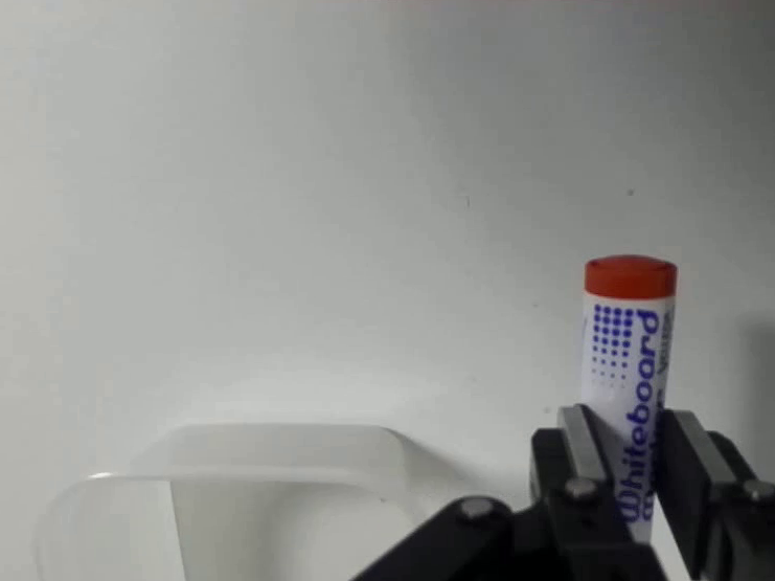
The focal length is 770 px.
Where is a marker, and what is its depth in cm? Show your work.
Position in the image: (630, 281)
Edge pixels: (581, 393), (663, 400)
Size in pixels = sqrt((663 - 581)^2 + (400 - 393)^2) = 82 px
True size ≈ 1.8 cm
Distance from the camera = focal length * true size / size in pixels = 770 * 1.8 / 82 = 16.9 cm
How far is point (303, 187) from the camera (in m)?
0.223
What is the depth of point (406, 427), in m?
0.257
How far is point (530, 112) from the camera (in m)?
0.217
